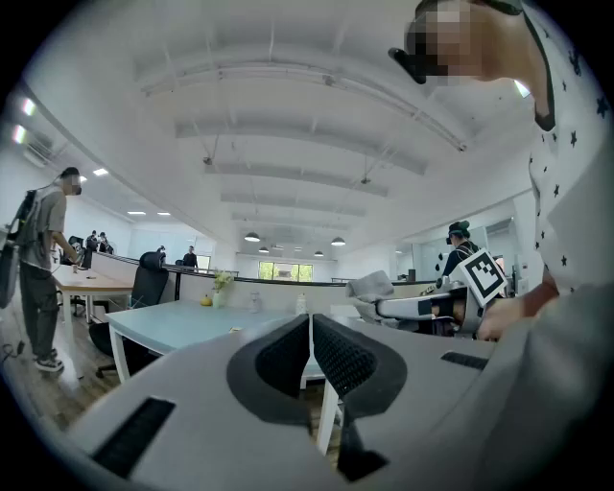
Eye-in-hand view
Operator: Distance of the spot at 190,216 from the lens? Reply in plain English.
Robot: The depth at the spot at 190,216 is 2.99 m.
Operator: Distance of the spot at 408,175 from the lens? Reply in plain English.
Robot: The depth at the spot at 408,175 is 3.04 m.
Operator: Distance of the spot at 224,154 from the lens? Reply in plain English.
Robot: The depth at the spot at 224,154 is 2.77 m.
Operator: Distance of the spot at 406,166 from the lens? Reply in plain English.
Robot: The depth at the spot at 406,166 is 2.62 m.
